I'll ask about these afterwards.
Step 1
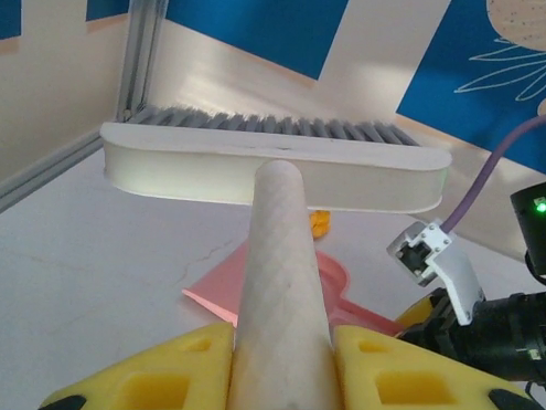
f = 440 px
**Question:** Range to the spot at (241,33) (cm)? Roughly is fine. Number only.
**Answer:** 63

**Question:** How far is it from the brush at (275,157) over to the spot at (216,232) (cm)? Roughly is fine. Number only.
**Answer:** 33

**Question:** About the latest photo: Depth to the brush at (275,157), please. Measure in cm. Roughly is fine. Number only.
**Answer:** 17

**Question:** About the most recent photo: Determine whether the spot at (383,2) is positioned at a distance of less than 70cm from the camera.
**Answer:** Yes.

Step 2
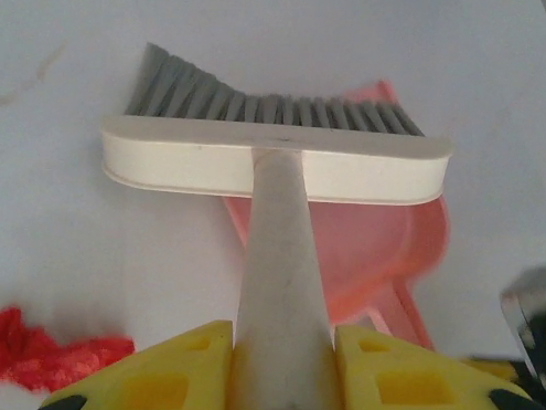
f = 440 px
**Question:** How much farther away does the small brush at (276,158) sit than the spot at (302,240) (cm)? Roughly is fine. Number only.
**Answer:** 5

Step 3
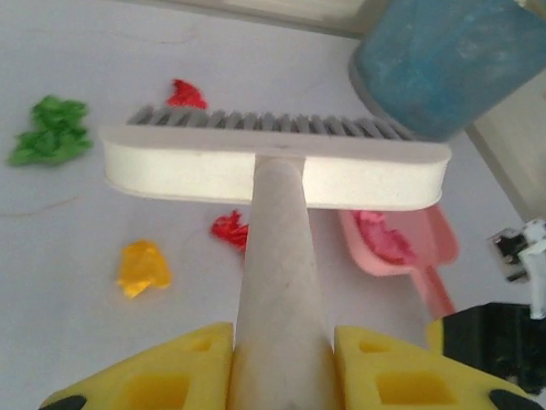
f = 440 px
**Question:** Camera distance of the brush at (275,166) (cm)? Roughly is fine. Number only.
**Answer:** 17

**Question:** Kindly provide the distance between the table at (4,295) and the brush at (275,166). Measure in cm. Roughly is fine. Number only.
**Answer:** 26

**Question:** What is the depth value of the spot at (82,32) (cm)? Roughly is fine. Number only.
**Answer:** 48

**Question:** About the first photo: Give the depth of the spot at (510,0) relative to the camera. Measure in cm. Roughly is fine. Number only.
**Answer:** 52

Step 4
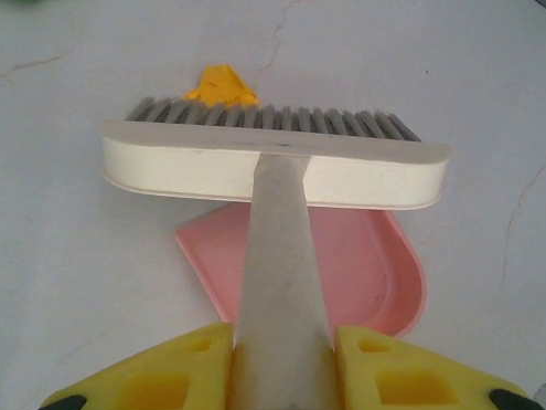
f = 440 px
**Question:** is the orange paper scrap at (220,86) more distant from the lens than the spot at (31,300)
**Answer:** Yes.

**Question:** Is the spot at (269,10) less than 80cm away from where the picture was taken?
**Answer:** Yes.

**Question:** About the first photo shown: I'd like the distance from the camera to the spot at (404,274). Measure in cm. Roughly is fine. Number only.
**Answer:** 53

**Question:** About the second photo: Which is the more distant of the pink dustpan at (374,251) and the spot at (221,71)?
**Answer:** pink dustpan at (374,251)

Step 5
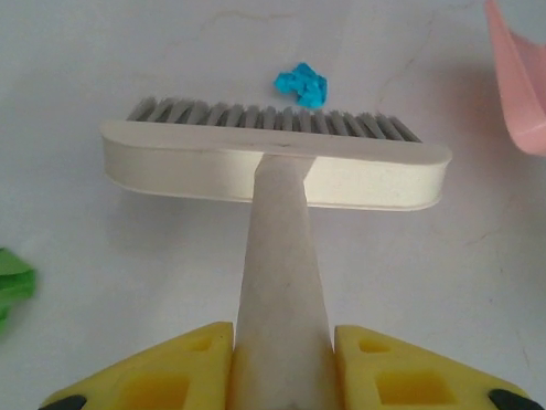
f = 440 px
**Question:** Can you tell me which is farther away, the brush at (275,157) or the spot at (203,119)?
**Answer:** spot at (203,119)

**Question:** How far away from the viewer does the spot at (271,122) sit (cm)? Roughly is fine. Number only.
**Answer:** 21

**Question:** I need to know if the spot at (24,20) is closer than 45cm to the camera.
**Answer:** Yes.

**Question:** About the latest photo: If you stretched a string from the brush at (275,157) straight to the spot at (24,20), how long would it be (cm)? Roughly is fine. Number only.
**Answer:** 24

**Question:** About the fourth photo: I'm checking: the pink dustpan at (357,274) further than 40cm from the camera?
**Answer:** No.

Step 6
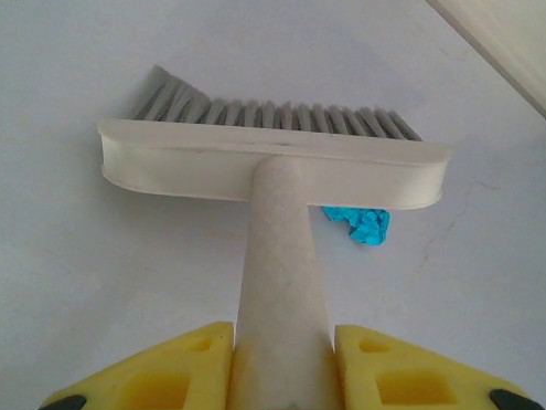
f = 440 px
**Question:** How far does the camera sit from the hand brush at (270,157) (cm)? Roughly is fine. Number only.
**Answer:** 17

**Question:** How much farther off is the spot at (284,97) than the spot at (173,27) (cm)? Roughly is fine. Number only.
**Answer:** 4

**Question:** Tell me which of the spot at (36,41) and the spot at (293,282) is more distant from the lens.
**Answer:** spot at (36,41)

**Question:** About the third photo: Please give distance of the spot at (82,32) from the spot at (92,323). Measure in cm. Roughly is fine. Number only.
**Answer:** 32

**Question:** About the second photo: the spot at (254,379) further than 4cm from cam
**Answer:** Yes.

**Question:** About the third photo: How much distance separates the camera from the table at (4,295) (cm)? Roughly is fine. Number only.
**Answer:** 32

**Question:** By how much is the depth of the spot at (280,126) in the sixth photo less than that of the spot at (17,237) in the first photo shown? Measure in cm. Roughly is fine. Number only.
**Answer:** 19

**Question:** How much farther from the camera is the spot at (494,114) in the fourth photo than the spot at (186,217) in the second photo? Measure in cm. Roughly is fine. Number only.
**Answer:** 15

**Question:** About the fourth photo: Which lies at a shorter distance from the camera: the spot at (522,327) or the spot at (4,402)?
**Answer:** spot at (4,402)

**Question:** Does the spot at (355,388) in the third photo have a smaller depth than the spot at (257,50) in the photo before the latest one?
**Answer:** Yes.

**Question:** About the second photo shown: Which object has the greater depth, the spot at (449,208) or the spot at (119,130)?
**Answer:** spot at (449,208)

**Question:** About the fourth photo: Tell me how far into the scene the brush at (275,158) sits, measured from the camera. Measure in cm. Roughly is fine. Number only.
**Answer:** 17

